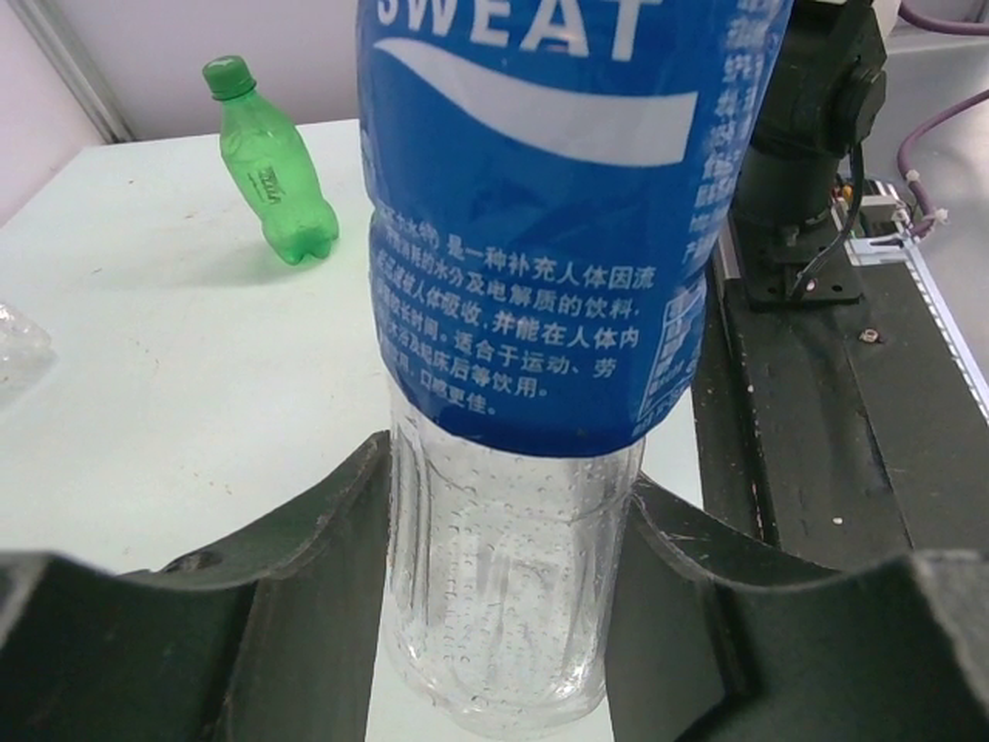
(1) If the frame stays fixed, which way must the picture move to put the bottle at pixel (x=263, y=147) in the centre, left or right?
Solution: right
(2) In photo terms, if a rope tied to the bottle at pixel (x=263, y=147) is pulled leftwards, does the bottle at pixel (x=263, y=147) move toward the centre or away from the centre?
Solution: away from the centre
